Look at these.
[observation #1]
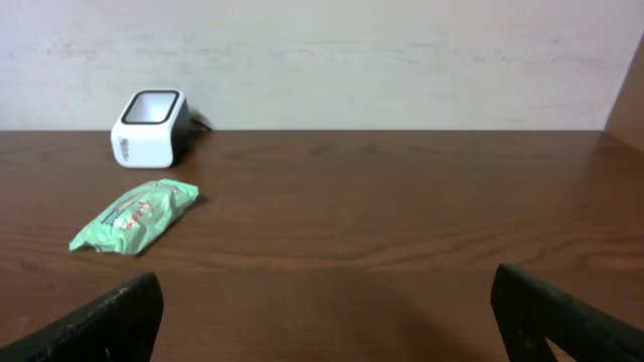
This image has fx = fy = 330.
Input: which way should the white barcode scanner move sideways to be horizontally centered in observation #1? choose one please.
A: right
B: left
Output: A
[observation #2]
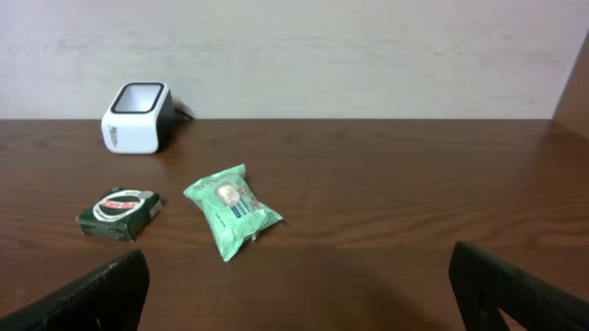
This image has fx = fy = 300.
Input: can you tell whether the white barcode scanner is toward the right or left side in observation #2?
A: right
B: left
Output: B
